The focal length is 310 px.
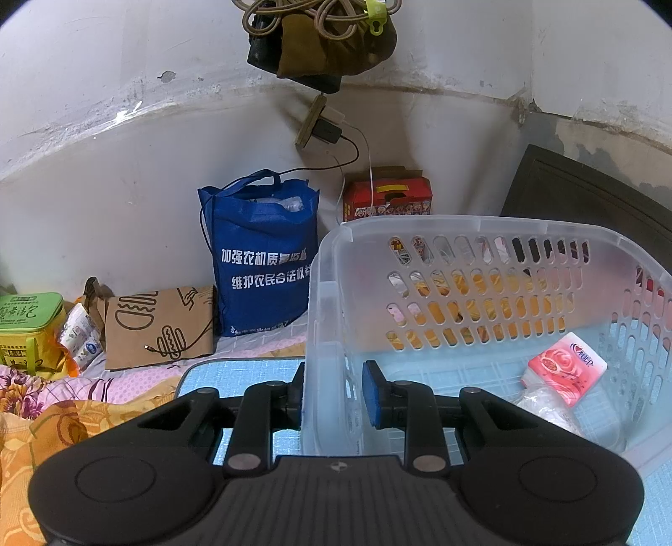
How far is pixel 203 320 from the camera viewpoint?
2.365 ft

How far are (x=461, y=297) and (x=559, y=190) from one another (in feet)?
3.172

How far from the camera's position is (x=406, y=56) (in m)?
0.645

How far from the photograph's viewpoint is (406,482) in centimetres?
5.4

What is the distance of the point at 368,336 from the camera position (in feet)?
0.791

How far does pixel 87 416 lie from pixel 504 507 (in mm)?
706

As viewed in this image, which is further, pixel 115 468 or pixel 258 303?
pixel 258 303

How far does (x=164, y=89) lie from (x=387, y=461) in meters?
0.761

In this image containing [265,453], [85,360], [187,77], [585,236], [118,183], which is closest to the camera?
[265,453]

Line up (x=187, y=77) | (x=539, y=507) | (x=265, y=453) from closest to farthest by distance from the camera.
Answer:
(x=539, y=507) < (x=265, y=453) < (x=187, y=77)

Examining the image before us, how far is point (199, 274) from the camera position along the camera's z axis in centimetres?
78.2

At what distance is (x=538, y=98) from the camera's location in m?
0.806

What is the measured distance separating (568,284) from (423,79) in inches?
30.30

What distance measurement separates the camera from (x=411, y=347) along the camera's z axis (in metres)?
0.251

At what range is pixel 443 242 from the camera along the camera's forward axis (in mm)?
207

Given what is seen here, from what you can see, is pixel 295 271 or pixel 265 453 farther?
pixel 295 271

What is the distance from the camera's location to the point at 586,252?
0.696 ft

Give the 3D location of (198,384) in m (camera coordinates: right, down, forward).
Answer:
(-0.124, 0.078, 0.258)

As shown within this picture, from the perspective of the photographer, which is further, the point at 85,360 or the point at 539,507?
the point at 85,360

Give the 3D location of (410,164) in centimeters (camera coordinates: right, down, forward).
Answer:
(22.2, -39.7, 84.9)

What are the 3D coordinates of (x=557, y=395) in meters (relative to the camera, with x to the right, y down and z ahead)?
(0.157, 0.068, 0.172)

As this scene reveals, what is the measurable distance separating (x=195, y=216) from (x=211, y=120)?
0.781 feet

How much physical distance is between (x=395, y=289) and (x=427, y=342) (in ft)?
0.199
